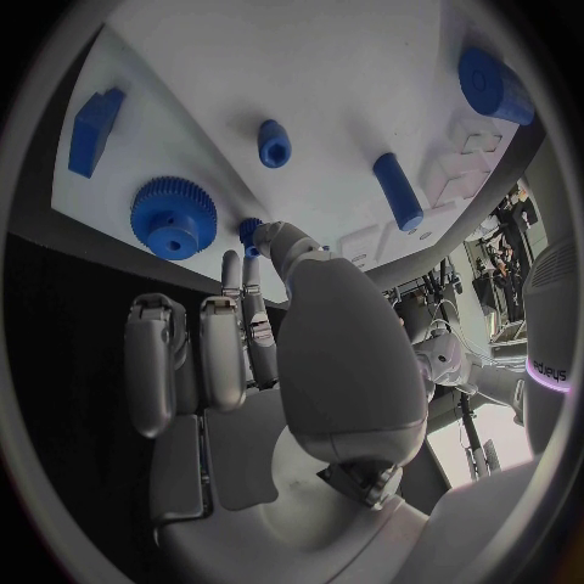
1. If I drew a straight line from the blue gear @ (174, 215) to the short blue plug @ (274, 142), how long would it be?
a: 1.7 cm b: 0.8 cm c: 3.5 cm d: 7.0 cm
d
2. Tell me the distance between the camera and the short blue plug @ (274, 142).
a: 10.4 cm b: 5.1 cm
b
3. So how far is the blue peg @ (398, 189) from point (430, 214)?
a: 21.1 cm b: 15.0 cm c: 10.7 cm
b
4. Measure the straight-line distance from point (196, 218) to point (243, 229).
a: 1.8 cm b: 4.0 cm c: 2.7 cm d: 1.2 cm
b
5. Is point (372, 239) more remote from the camera than the blue peg @ (398, 189)?
a: Yes b: No
a
6. How far is point (196, 236) from me, looking through this camera?
a: 39.4 cm b: 9.7 cm c: 19.6 cm
b
7. Q: distance between point (196, 236) and point (369, 158)?
a: 11.7 cm b: 19.6 cm
a
8. Are the camera and the blue gear @ (174, 215) more than 19 cm apart?
a: Yes b: No
b
